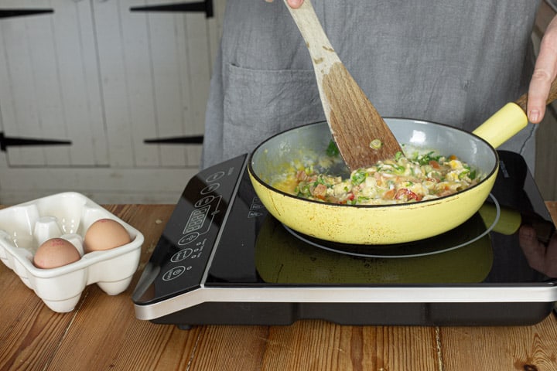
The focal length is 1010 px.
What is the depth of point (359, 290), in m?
1.031
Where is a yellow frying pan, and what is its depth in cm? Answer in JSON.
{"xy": [384, 216], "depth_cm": 104.8}
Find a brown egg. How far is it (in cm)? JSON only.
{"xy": [105, 236], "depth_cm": 111.4}
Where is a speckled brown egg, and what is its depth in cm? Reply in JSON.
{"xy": [56, 253], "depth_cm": 107.2}
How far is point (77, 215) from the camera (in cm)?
122.7
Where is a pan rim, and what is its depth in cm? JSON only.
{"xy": [394, 205], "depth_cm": 104.5}
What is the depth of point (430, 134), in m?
1.288
